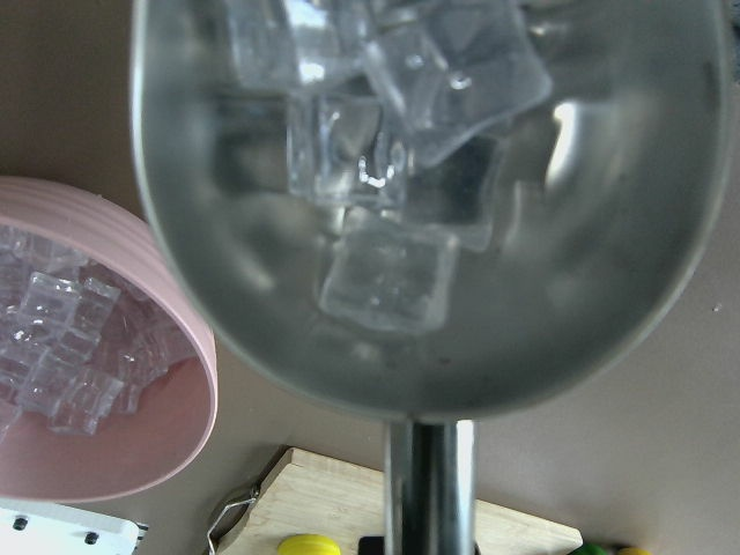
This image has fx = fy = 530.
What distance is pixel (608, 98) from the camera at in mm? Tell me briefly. Close to 152mm.
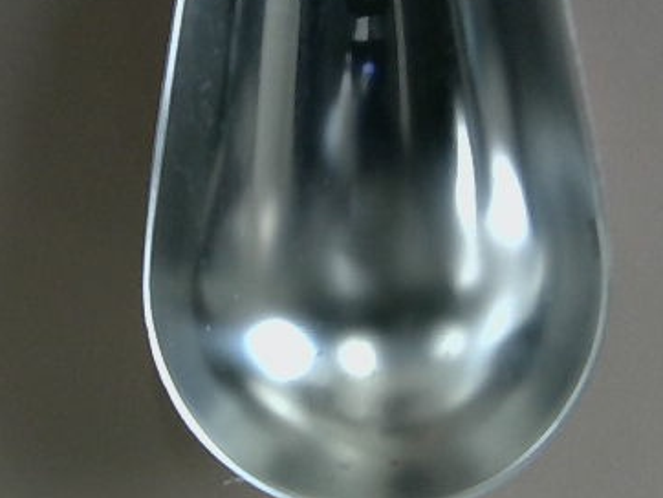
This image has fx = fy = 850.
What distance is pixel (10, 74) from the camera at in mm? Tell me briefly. Close to 191mm.
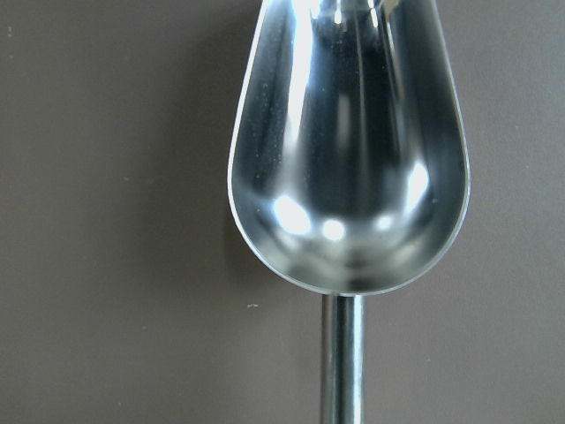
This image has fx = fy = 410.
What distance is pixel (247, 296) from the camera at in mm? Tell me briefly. Close to 213mm.
